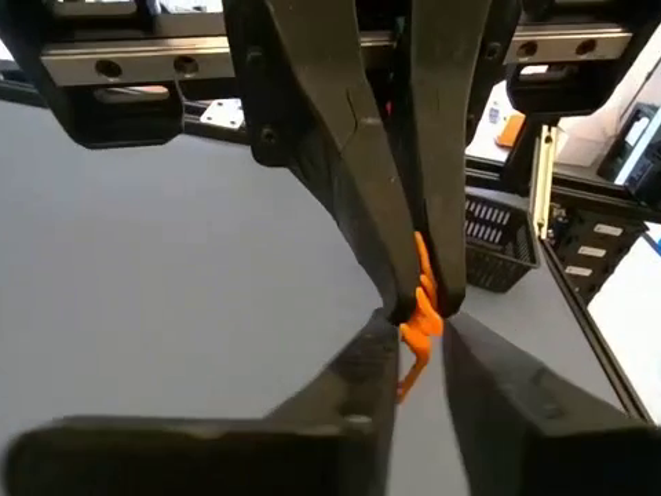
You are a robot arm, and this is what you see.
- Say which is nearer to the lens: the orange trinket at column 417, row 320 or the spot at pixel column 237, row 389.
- The orange trinket at column 417, row 320.
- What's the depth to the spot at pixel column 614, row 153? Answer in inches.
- 114.2in.
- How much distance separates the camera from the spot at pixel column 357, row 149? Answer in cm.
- 9.6cm.
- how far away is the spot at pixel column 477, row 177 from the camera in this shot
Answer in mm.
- 635mm.
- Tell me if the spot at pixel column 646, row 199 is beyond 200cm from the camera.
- No.
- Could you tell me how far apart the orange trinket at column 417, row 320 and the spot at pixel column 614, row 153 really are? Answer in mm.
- 3473mm.
